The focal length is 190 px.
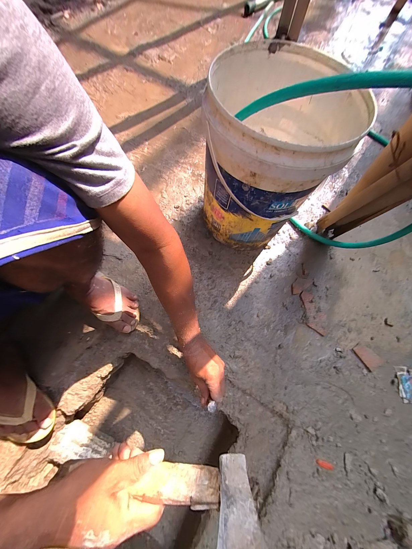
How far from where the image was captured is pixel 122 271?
592mm

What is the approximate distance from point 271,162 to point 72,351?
0.642 meters

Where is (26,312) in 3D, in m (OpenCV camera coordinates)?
(-0.485, 0.104, 0.517)

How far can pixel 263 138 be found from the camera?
288mm

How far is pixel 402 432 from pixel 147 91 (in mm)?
1479

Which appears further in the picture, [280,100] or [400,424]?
[400,424]

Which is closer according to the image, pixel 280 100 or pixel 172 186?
pixel 280 100

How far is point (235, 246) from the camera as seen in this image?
24.29 inches

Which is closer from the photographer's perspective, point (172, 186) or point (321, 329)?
point (321, 329)

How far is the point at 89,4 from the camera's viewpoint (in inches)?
36.53

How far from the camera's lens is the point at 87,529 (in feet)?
0.623

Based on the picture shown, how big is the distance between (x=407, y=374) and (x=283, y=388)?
35.1 centimetres

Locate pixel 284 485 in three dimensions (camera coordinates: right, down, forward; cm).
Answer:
(17.5, 47.3, 42.7)

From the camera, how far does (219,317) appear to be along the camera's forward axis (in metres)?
0.558

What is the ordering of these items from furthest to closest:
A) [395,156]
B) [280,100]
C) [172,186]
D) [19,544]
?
[172,186] → [395,156] → [280,100] → [19,544]

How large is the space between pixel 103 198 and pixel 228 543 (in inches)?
14.09

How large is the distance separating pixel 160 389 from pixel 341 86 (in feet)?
2.874

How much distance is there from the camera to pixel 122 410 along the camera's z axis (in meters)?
0.659

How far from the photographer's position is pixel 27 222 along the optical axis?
0.476ft

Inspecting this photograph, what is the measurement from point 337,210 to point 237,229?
11.74 inches

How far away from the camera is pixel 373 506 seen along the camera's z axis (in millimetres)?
419

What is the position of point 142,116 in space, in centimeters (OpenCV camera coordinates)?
(-26.6, -65.8, 79.7)

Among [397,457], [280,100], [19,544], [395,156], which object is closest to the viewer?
[19,544]
